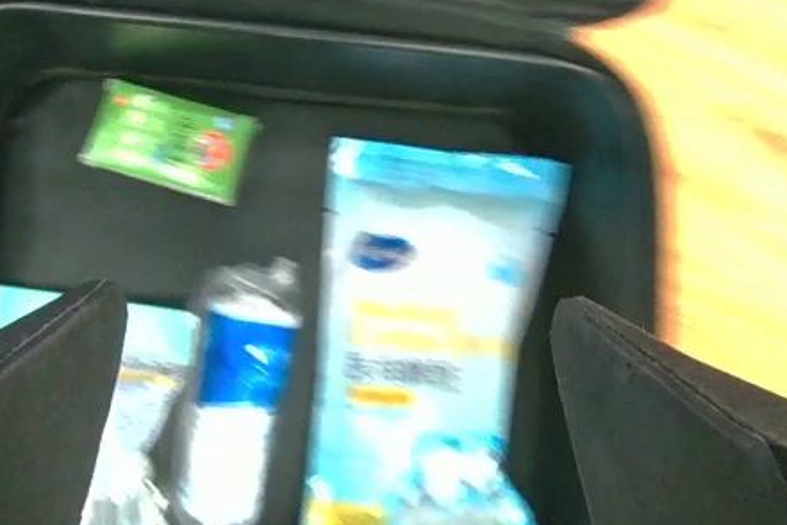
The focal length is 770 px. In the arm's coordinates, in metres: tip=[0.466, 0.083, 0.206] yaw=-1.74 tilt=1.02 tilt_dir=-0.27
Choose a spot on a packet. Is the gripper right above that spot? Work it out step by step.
Packet: at (416, 522)
Spot straight below the gripper: (279, 310)
Offset right in the image: about 0.056 m
Offset up in the image: about -0.081 m
Image right, in the arm's axes = (cos(yaw), sin(yaw)) = (cos(-1.74), sin(-1.74)) = (-0.168, -0.986)
Image up, in the arm's axes = (-sin(yaw), cos(yaw)) = (0.986, -0.168)
Move = offset right * image right + offset up * image up = 0.056 * (-0.168, -0.986) + (-0.081) * (0.986, -0.168) = (-0.089, -0.042) m
New position = tip + move = (0.466, 0.083) + (-0.089, -0.042) = (0.377, 0.041) m
Length of the move = sqrt((-0.089)^2 + (-0.042)^2) = 0.098 m
Lined up (within 0.02 m)? 0.098 >= 0.02, so no
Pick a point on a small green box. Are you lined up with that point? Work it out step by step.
Small green box: at (165, 140)
Spot straight below the gripper: (279, 310)
Offset right in the image: about -0.045 m
Offset up in the image: about 0.064 m
Image right, in the arm's axes = (cos(yaw), sin(yaw)) = (cos(-1.74), sin(-1.74)) = (-0.168, -0.986)
Image up, in the arm's axes = (-sin(yaw), cos(yaw)) = (0.986, -0.168)
Move = offset right * image right + offset up * image up = -0.045 * (-0.168, -0.986) + 0.064 * (0.986, -0.168) = (0.071, 0.034) m
New position = tip + move = (0.466, 0.083) + (0.071, 0.034) = (0.537, 0.117) m
Length of the move = sqrt(0.071^2 + 0.034^2) = 0.079 m
Lined up (within 0.02 m)? 0.079 >= 0.02, so no
